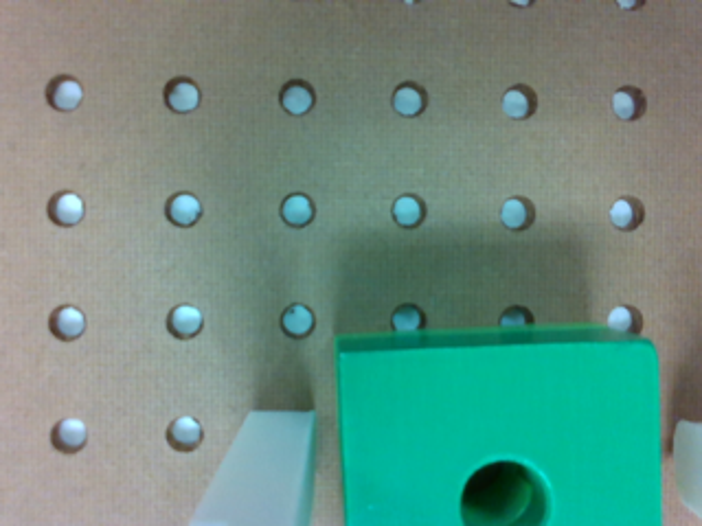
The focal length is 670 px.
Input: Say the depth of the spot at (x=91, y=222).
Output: 14.8 cm
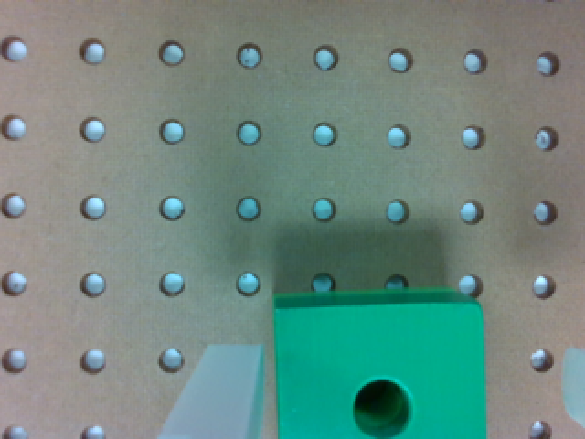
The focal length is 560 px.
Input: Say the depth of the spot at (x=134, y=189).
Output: 18.4 cm
